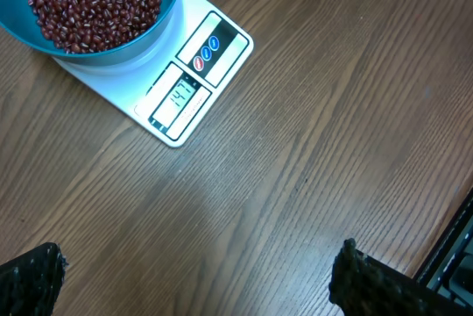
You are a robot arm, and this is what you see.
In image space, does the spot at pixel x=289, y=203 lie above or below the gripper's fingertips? above
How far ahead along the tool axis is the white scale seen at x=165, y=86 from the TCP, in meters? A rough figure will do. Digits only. 0.23
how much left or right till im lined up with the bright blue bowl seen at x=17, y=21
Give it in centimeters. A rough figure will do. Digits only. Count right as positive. -16
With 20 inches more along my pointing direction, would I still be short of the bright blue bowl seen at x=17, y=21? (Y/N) N
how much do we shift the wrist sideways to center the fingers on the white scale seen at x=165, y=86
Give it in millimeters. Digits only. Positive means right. -40
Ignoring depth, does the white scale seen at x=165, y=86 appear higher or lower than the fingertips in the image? higher
